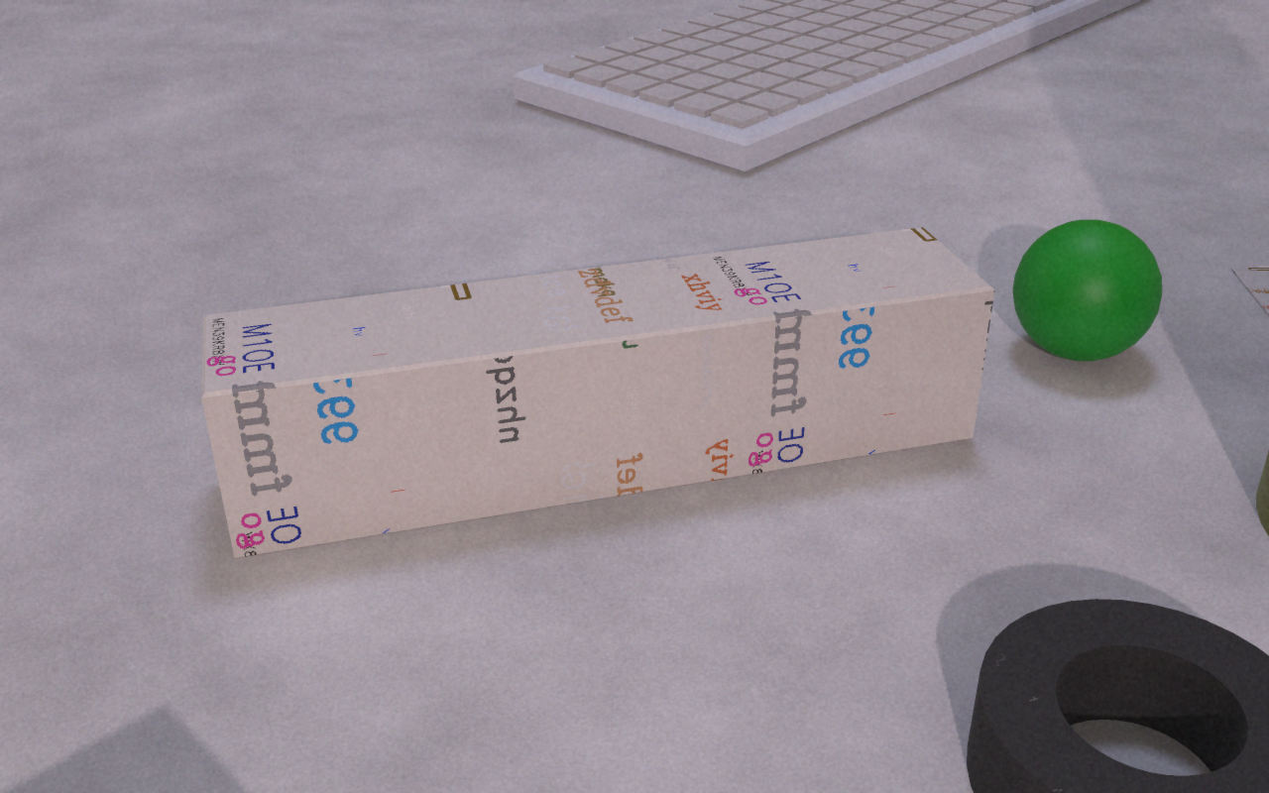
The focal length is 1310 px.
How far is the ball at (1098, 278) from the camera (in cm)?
34.8
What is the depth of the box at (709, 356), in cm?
30.6
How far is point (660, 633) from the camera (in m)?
0.277
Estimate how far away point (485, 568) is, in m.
0.296
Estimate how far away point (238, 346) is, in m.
0.294
